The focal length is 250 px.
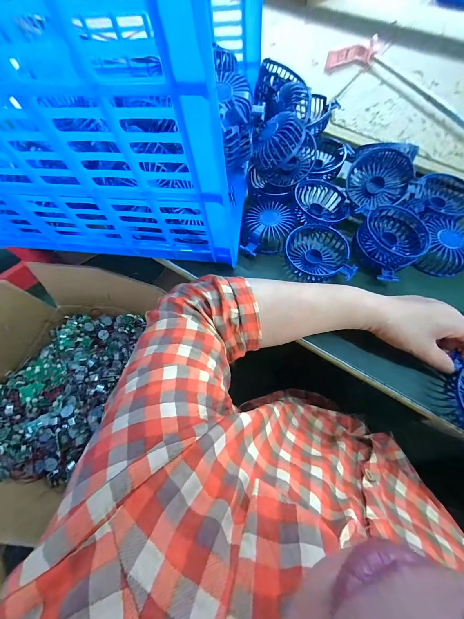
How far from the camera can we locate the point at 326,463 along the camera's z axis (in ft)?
0.874

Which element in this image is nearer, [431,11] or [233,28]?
[233,28]

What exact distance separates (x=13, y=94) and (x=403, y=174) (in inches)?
18.34

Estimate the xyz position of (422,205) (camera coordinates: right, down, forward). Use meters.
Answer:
(0.309, -0.169, 0.402)

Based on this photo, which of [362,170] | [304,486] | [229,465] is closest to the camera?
[229,465]

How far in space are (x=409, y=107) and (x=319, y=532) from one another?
0.699 meters

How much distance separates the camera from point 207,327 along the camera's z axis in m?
0.280

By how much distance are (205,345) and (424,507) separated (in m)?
0.305

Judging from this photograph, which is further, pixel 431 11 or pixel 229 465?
pixel 431 11

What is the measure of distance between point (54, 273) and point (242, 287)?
483 mm

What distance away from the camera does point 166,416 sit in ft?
0.596

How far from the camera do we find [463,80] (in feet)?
1.703

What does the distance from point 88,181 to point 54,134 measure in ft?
0.159

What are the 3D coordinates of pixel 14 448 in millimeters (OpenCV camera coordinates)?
(-390, 248, 444)

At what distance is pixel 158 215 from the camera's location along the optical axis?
302 millimetres

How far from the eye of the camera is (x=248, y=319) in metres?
0.289

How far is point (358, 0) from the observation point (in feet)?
2.261

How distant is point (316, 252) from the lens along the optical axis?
37.6 centimetres

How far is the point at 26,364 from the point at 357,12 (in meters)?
1.213

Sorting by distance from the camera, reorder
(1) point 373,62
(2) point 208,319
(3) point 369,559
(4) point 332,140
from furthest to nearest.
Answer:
(1) point 373,62
(4) point 332,140
(2) point 208,319
(3) point 369,559

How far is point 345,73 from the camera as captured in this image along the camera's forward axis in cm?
54.5

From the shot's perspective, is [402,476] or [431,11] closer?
[402,476]

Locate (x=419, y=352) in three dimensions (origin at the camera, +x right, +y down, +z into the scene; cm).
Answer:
(21.2, 4.9, 28.1)
